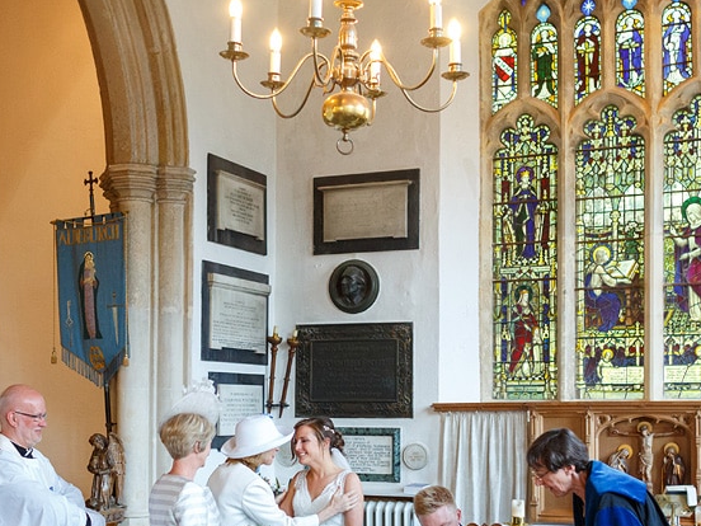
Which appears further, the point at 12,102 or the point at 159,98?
the point at 12,102

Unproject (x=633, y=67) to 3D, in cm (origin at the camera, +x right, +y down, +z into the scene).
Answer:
(214, -147, 949)

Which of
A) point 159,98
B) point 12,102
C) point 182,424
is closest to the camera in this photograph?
point 182,424

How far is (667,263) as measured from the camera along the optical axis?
363 inches

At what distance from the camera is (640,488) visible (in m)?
3.74

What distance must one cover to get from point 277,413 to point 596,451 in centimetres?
240

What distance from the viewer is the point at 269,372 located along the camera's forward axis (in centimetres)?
940

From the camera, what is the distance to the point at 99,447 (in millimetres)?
8017

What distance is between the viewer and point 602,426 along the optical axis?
868 cm

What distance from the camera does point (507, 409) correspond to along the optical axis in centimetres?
896

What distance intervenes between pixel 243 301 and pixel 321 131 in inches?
60.5

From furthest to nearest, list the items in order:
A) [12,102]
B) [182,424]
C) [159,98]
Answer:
[12,102], [159,98], [182,424]

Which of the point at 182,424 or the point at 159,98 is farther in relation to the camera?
the point at 159,98

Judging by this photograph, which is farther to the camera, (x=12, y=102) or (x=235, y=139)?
(x=12, y=102)

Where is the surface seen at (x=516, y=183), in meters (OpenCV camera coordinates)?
(1.30, -0.62, 9.73)

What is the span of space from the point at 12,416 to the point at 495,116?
5918mm

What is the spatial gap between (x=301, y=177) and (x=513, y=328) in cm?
204

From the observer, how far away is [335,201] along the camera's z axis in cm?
952

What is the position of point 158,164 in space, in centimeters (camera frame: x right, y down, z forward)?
(-133, -68, 842)

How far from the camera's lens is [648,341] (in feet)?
29.8

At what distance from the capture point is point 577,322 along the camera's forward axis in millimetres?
9404

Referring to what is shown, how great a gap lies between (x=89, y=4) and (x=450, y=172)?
2.96m

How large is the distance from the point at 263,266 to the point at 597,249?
8.39 feet
